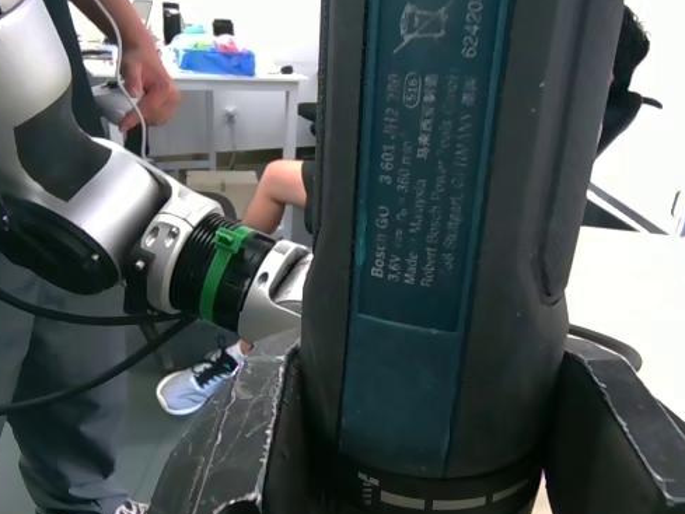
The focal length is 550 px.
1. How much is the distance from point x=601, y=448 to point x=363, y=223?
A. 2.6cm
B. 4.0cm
B. 4.0cm
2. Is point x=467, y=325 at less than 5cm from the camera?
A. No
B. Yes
A. No
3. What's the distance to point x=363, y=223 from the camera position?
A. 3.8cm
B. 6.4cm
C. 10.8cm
B. 6.4cm
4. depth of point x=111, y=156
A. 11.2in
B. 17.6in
A. 11.2in
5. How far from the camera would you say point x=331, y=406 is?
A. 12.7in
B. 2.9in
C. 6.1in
B. 2.9in
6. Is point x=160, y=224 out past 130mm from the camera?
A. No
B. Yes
B. Yes
